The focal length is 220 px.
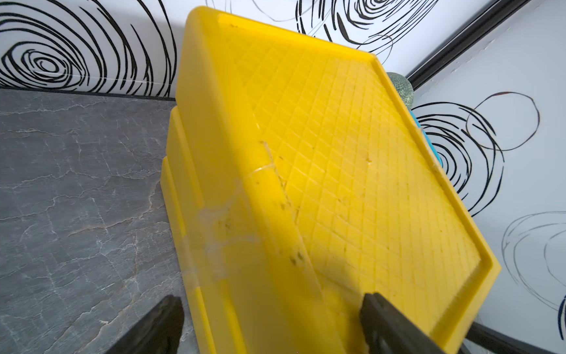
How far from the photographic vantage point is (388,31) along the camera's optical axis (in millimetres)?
463

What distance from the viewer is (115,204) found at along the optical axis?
0.247 metres

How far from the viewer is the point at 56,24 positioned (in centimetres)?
23.2

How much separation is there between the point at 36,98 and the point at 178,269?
25.8 cm

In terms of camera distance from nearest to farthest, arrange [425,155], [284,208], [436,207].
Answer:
[284,208] < [436,207] < [425,155]

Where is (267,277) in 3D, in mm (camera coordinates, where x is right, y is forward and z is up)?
(-6, 86, -37)

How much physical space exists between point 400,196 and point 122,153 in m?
0.315

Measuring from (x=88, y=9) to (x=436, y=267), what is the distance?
1.305 ft

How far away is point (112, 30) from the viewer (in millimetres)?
259

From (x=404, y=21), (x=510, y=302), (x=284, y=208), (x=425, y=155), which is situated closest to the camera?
(x=284, y=208)

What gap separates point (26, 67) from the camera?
24.9cm

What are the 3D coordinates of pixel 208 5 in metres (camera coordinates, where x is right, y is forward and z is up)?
(-0.098, 0.282, 0.209)

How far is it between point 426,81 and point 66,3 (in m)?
0.746

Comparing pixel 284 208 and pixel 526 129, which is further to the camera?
pixel 526 129

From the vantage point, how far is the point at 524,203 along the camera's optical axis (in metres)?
0.515

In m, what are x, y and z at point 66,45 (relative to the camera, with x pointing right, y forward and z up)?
(-0.262, 0.250, 0.149)

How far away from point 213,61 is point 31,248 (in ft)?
0.844

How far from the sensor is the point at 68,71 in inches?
10.69

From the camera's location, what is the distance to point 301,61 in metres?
0.155

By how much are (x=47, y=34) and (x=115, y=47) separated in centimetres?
6.3

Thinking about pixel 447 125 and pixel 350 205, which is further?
pixel 447 125

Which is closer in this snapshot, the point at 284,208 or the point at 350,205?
the point at 284,208

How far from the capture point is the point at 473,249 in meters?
0.175
